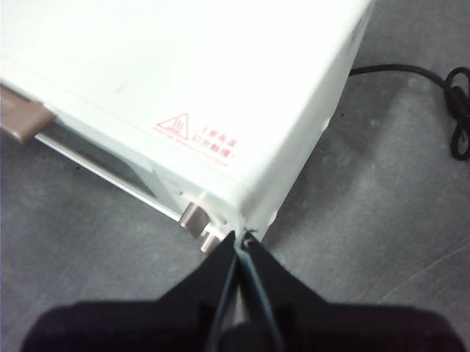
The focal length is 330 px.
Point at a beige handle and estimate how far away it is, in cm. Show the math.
Position in the image: (25, 116)
Edges: (5, 132), (28, 100)
Apparent span = sqrt((28 - 5)^2 + (132 - 100)^2) = 39 px
Real span ≈ 2.5 cm
Depth = focal length * real span / apparent span = 330 * 2.5 / 39 = 21.2 cm
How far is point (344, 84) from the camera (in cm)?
33.3
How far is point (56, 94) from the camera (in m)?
0.20
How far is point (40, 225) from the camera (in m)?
0.38
